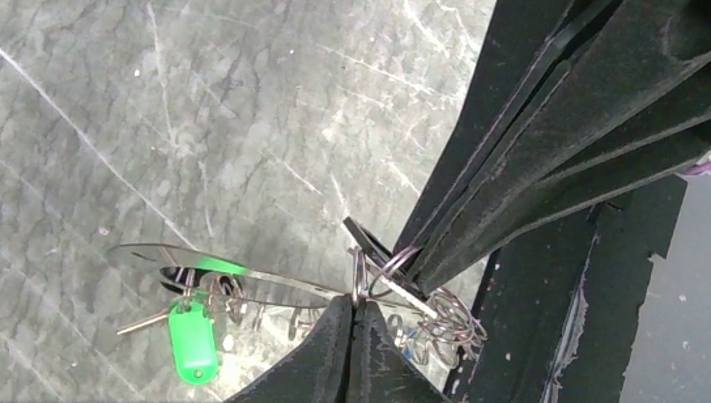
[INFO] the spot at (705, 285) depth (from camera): 0.402 meters
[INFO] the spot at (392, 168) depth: 0.375 meters
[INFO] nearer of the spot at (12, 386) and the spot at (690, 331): the spot at (12, 386)
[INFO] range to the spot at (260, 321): 0.333 meters
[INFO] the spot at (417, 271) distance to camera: 0.134 meters
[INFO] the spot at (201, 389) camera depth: 0.318 meters
